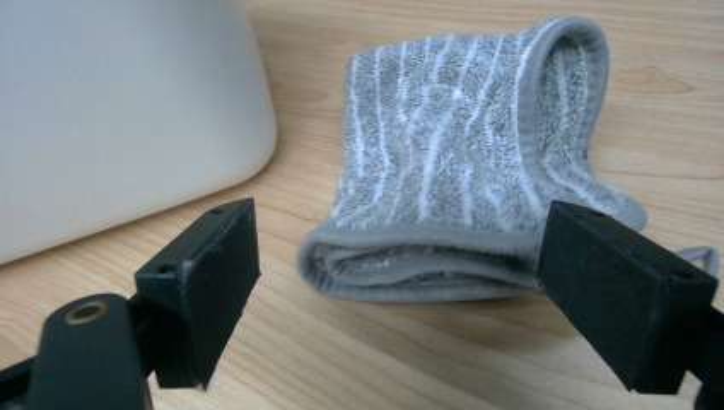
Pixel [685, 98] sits 0.209 m from the camera.
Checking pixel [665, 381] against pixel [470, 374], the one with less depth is pixel [665, 381].
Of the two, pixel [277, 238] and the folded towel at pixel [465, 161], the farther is pixel [277, 238].
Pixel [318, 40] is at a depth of 0.303 m.
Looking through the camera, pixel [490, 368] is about 0.146 m away.
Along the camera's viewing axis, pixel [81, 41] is 0.138 m out.
